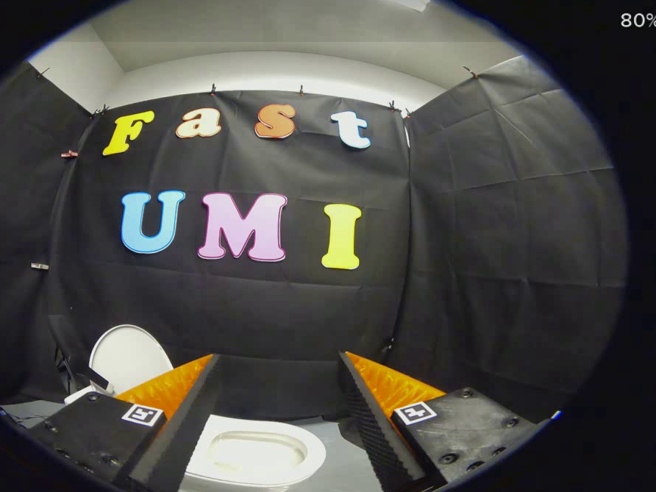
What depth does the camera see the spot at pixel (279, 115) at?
The depth is 981 millimetres.
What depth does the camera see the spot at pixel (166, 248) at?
The depth is 842 millimetres.
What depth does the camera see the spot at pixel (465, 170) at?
The depth is 787 millimetres.
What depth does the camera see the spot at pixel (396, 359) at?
The depth is 1002 millimetres.
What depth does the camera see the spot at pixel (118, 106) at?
The depth is 743 millimetres.
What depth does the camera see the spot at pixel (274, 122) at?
The depth is 974 millimetres.
